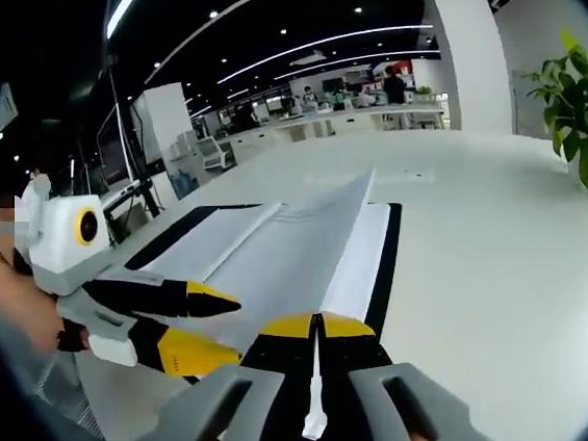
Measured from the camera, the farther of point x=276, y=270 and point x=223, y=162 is point x=223, y=162.
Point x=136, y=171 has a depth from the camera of 1.7 feet.
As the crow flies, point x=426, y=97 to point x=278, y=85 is 12.3 feet.
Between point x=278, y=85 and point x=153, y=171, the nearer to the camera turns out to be point x=153, y=171.
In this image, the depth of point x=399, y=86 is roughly 11.0 feet.
